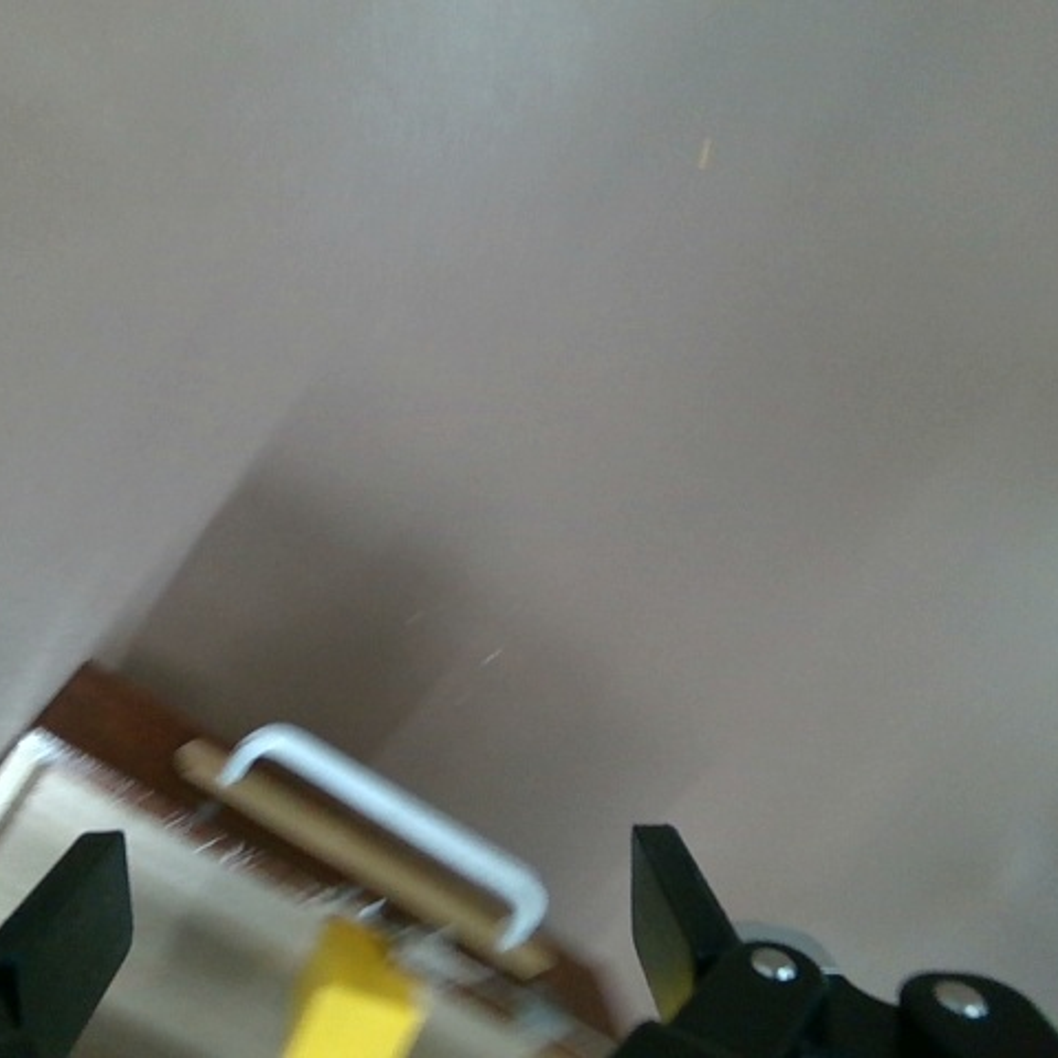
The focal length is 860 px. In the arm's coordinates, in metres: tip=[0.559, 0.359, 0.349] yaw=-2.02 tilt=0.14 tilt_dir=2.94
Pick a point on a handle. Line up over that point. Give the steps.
Handle: pixel (285, 743)
Where the gripper would land: (393, 484)
Error right in the picture: about -0.050 m
Error up in the picture: about -0.087 m
Picture right, in the arm's axes = (cos(yaw), sin(yaw)) = (cos(-2.02), sin(-2.02)) = (-0.434, -0.901)
Picture up, in the arm's axes = (-sin(yaw), cos(yaw)) = (0.901, -0.434)
Move = error right * picture right + error up * picture up = -0.050 * (-0.434, -0.901) + (-0.087) * (0.901, -0.434) = (-0.057, 0.083) m
Goal = tip + move = (0.559, 0.359) + (-0.057, 0.083) = (0.502, 0.442) m
Length of the move = sqrt((-0.057)^2 + 0.083^2) = 0.101 m
Lined up already (within 0.02 m)? 0.101 >= 0.02, so no
